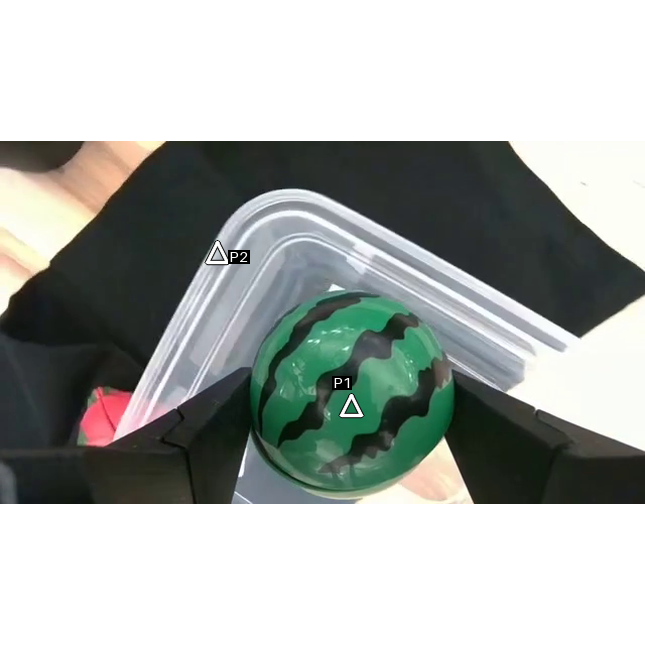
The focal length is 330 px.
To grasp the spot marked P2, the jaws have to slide left.
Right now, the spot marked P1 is 31 millimetres from the gripper tips.
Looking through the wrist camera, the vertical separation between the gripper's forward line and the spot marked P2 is 41 millimetres up.
